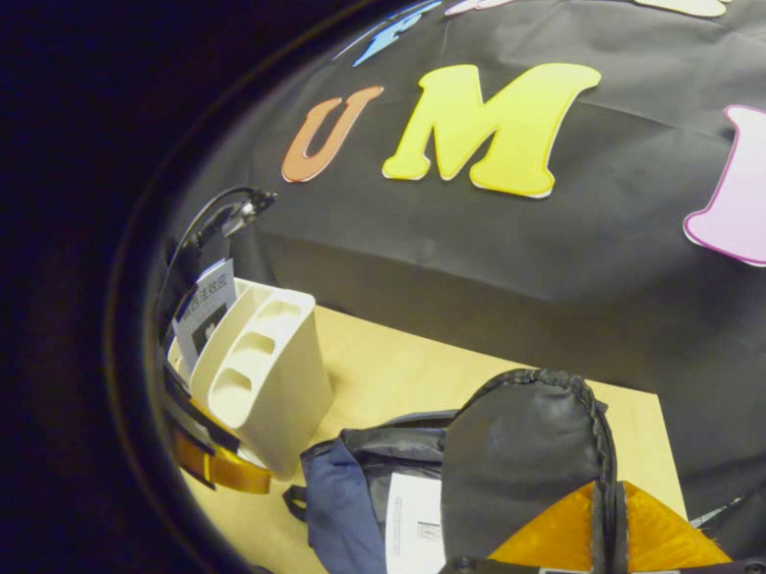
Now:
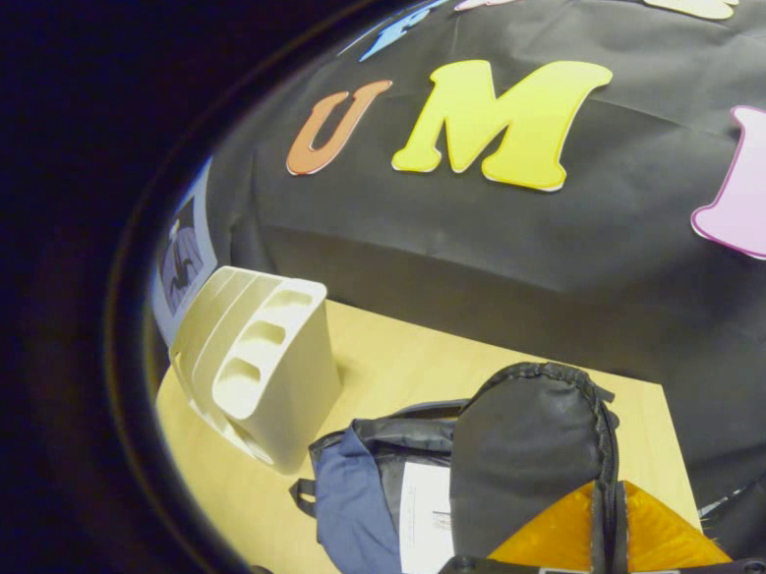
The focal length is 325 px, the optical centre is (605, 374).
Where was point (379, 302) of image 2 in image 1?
[373, 310]
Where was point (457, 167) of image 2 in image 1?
[446, 174]
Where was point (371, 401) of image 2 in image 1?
[361, 411]
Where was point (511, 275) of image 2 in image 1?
[502, 284]
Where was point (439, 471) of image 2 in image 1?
[427, 481]
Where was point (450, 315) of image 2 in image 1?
[443, 323]
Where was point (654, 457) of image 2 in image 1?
[646, 468]
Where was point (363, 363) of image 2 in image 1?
[355, 373]
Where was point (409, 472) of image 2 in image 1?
[396, 482]
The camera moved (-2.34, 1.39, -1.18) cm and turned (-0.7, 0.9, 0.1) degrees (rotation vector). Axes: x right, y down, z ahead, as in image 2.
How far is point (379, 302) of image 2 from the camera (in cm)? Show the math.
Same point in image 1: (373, 310)
Lens distortion: too large to triangulate
Depth by eye ≈ 57.9 cm
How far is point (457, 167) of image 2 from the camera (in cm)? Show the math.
Same point in image 1: (446, 174)
Lens distortion: too large to triangulate
Depth by eye ≈ 41.3 cm
